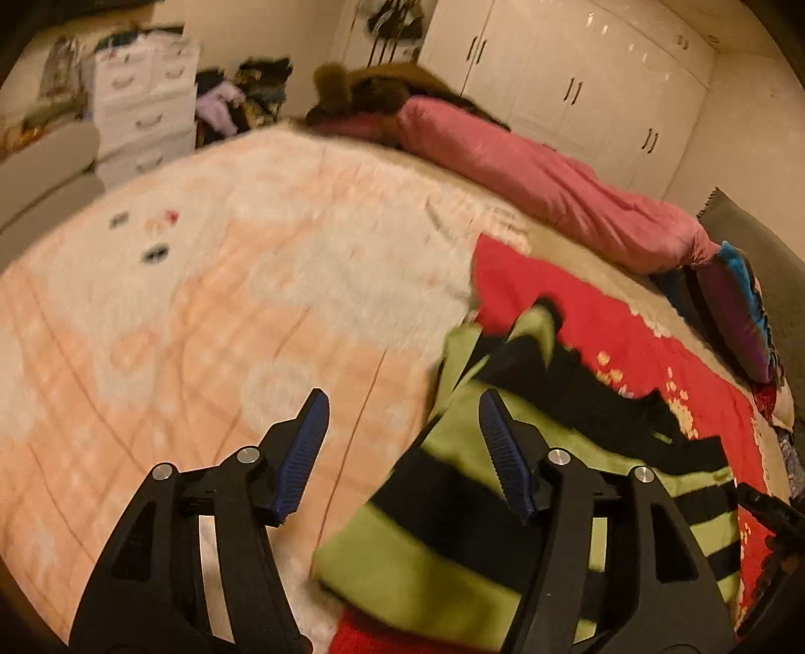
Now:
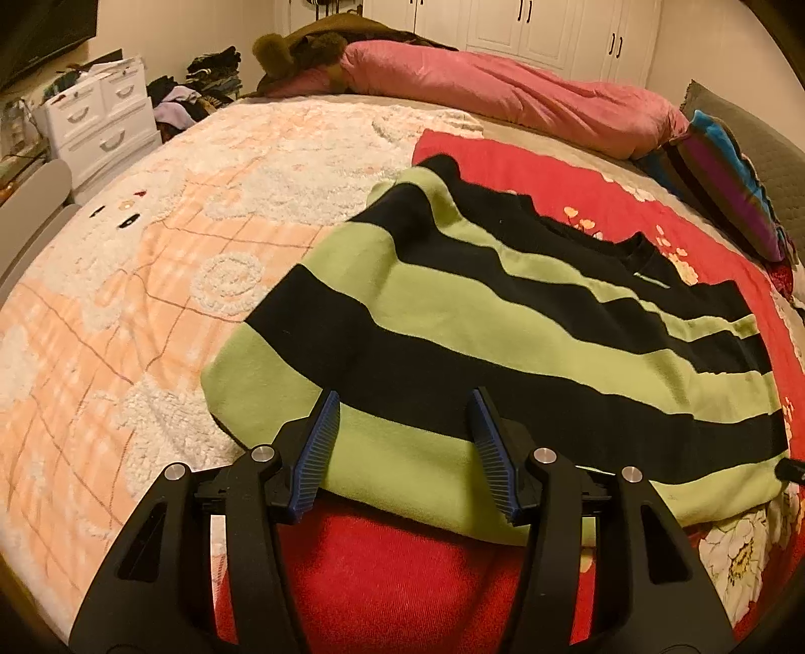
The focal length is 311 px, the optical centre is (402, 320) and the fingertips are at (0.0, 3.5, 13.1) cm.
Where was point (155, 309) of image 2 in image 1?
[195, 411]
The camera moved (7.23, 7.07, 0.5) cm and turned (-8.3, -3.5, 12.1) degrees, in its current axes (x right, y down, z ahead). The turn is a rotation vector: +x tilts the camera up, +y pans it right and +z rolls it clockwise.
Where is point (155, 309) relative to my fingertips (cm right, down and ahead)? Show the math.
In image 1: (195, 411)
Lens distortion: too large to triangulate
Estimated depth ~ 17.9 cm
Right of the camera ~ -18.6 cm
Down from the camera ~ -0.8 cm
Offset = (right, down, depth) - fingertips = (-18.6, -0.8, 17.9) - (0.0, 3.5, 13.1) = (-18.6, -4.3, 4.8) cm
Is that point where the fingertips would close? no
